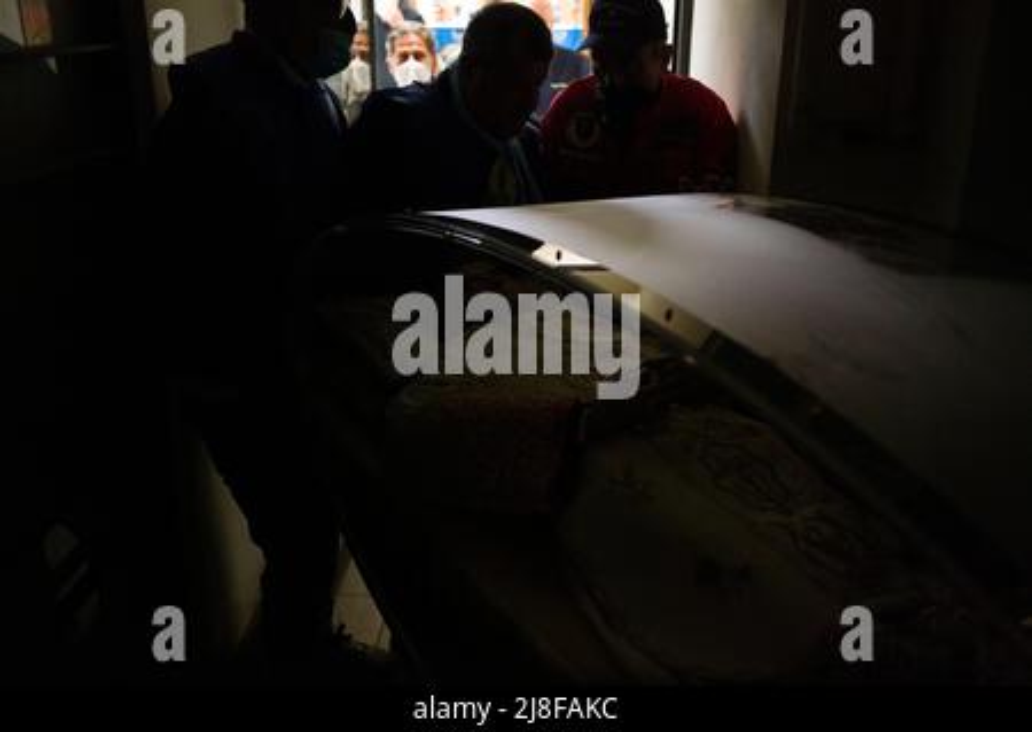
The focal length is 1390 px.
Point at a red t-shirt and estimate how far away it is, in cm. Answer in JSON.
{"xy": [647, 148], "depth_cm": 358.8}
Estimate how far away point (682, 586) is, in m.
2.49
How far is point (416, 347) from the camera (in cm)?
292.2
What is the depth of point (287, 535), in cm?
343.9
